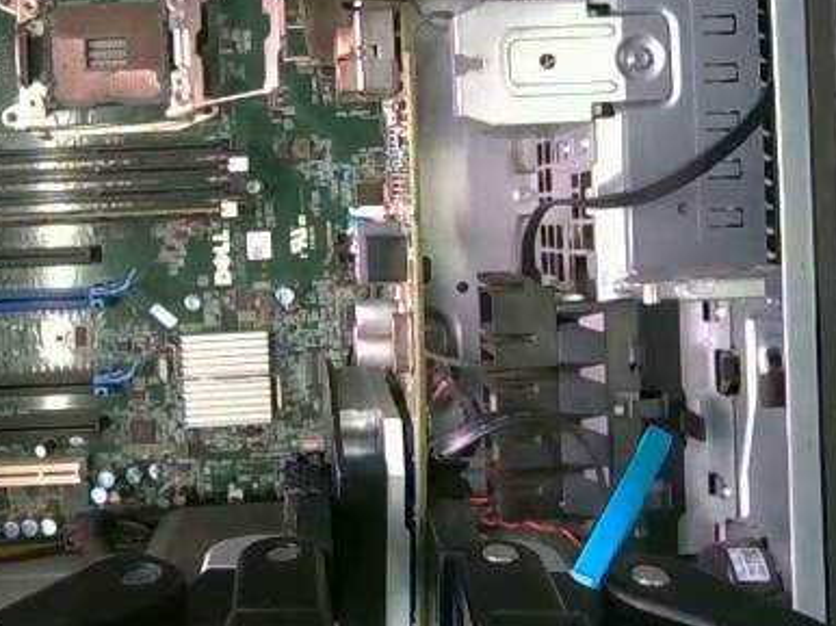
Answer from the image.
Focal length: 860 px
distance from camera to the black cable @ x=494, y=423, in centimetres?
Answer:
Roughly 33.7 cm.
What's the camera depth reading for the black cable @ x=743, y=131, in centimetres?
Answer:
Roughly 30.3 cm.
